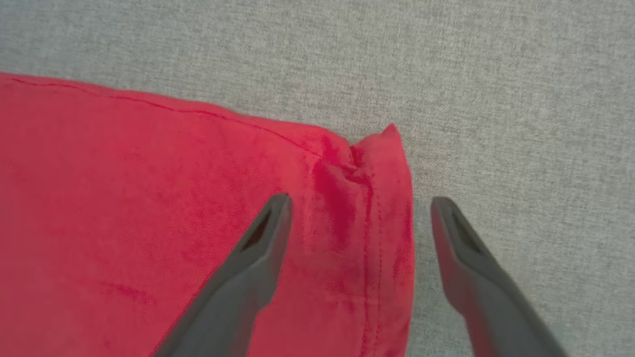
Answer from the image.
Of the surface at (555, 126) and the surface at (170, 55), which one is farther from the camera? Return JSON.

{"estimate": "surface at (170, 55)"}

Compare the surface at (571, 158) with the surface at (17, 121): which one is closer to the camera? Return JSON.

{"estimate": "surface at (571, 158)"}

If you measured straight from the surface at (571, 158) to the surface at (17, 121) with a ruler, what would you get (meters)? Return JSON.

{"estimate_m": 0.247}

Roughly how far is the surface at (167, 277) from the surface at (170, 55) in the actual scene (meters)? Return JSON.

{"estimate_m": 0.098}

